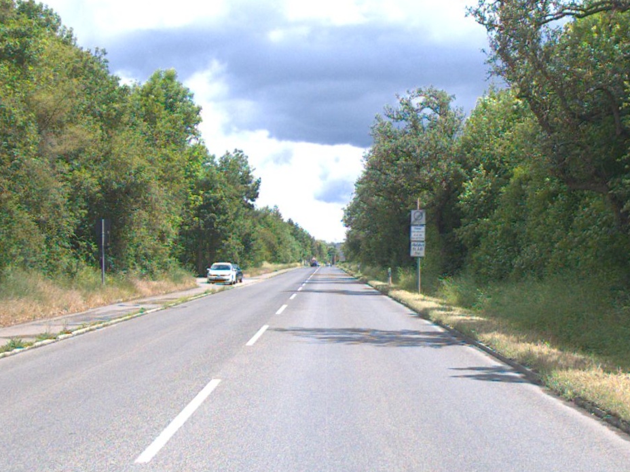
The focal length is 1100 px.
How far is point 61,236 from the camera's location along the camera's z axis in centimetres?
4073

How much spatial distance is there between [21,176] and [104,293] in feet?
30.5

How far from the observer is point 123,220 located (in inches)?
1978

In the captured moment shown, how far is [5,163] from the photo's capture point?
31.2 metres

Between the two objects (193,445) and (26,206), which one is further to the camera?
(26,206)

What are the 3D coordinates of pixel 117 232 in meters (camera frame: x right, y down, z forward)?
(-9.29, -0.17, 52.03)

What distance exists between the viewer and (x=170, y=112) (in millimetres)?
62182

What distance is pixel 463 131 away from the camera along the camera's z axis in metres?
51.4

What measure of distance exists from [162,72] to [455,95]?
1863 centimetres

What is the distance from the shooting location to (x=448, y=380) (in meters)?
14.1

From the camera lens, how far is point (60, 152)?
122ft

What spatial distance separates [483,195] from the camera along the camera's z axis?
48181 mm

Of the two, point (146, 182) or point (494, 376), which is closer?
point (494, 376)

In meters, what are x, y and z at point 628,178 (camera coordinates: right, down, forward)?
(6.17, -1.07, 21.36)

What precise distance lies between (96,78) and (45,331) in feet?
78.4

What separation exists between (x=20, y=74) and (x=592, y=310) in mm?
17280

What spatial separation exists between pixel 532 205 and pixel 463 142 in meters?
12.6

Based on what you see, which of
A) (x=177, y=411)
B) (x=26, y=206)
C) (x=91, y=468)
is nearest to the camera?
(x=91, y=468)

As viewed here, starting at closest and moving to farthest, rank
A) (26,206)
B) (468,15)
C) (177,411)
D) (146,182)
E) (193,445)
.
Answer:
(193,445) → (177,411) → (468,15) → (26,206) → (146,182)

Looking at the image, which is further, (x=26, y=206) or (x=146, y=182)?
(x=146, y=182)

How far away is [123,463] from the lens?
843 centimetres

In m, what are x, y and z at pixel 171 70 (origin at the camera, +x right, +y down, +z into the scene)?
(-8.36, -9.22, 64.47)

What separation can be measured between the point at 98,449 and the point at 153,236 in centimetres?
5126
